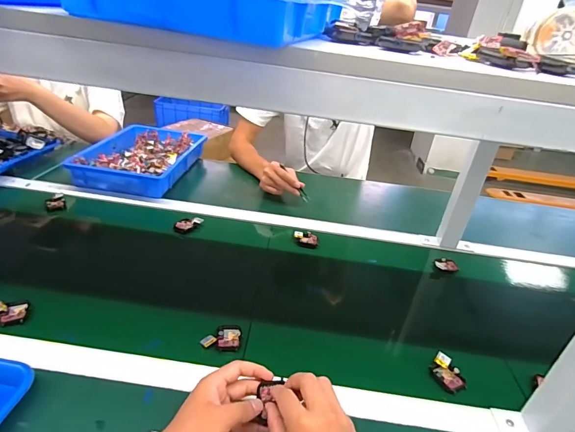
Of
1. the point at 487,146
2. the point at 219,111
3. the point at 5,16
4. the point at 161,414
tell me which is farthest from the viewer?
the point at 219,111

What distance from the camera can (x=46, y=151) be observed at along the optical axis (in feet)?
3.168

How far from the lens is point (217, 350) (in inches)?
20.97

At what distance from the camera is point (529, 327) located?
2.477 ft

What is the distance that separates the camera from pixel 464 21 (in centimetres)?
231.1

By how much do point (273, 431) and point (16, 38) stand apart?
43.8 centimetres

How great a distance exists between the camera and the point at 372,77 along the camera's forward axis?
1.042 ft

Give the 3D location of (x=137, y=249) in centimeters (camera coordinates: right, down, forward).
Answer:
(-61.1, 13.7, 150.3)

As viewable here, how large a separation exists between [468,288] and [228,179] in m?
0.665

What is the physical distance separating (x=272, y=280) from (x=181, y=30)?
3.585 feet

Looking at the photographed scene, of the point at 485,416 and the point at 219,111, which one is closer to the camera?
the point at 485,416

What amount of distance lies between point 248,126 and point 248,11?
0.847m

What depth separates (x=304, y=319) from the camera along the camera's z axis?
1310 mm

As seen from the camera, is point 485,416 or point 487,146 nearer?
point 485,416

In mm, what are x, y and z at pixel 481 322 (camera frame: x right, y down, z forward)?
(439, 242, 839)

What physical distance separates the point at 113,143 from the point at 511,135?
98.6cm

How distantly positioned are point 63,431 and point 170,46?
433 mm

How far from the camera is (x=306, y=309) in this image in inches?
51.58

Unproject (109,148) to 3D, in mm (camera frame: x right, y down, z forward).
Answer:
(-487, -185, 1012)

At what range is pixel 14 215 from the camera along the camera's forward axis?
3.575ft

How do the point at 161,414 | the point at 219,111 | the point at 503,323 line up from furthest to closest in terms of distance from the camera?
the point at 219,111 → the point at 503,323 → the point at 161,414

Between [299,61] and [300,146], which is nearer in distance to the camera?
[299,61]

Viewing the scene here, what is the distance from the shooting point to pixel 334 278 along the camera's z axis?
50.82 inches
